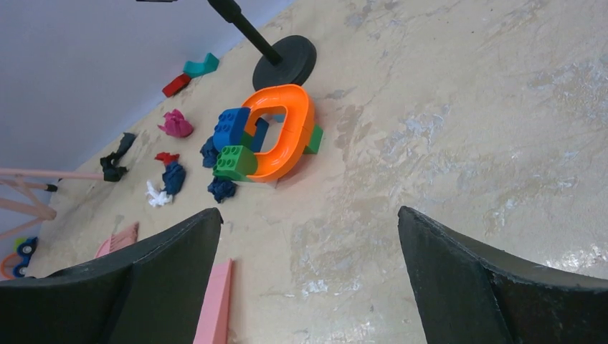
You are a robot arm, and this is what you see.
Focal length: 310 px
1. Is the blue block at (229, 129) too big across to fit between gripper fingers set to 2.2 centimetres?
Yes.
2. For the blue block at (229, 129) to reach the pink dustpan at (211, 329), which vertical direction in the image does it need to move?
Down.
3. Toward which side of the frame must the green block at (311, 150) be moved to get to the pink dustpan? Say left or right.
Left.
